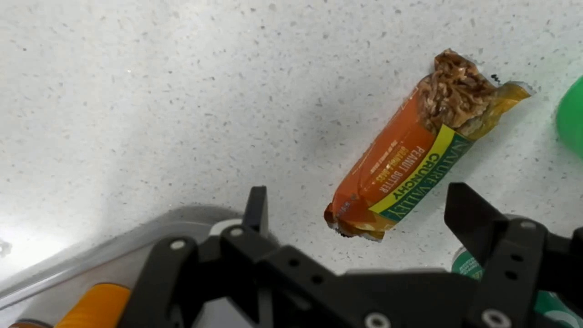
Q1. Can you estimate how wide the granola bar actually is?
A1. Measured across, the granola bar comes to 1.7 in.

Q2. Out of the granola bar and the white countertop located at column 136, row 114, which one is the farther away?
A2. Measured from the camera, the farther of the granola bar and the white countertop is the white countertop.

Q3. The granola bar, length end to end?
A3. The real-world length of the granola bar comes to approximately 4.7 in.

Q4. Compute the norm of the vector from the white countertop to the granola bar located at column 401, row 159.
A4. From the white countertop to the granola bar it is 6.4 in.

